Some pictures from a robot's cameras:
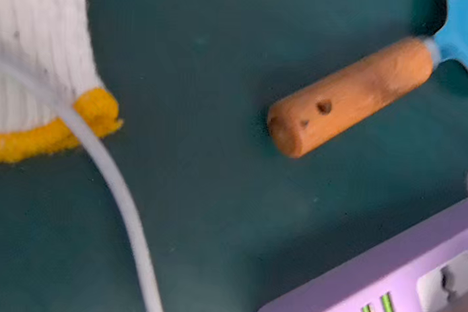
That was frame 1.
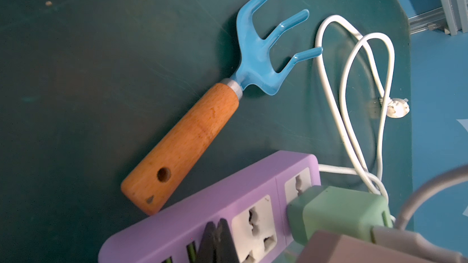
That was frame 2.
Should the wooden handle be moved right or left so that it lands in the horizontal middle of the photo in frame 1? left
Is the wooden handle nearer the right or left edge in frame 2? left
